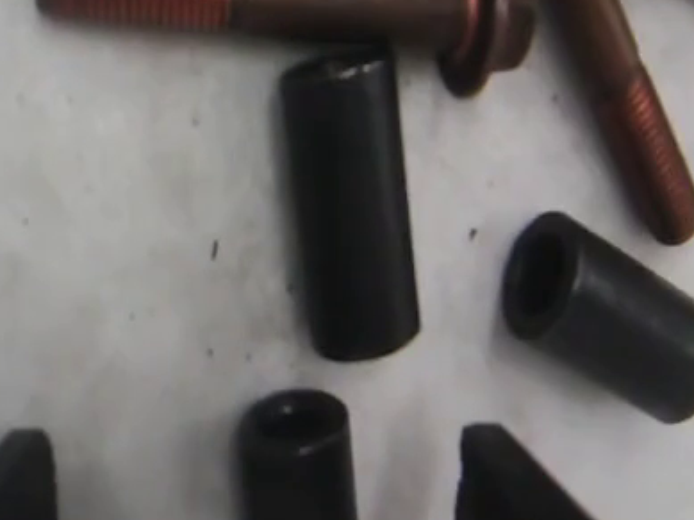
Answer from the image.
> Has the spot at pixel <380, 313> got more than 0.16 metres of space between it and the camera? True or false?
false
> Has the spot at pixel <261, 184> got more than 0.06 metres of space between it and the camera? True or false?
true
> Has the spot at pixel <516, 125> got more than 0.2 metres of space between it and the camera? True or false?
false
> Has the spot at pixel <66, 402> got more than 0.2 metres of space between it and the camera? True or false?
false
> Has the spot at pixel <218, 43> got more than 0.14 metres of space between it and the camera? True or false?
false
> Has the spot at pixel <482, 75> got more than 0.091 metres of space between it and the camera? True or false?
true
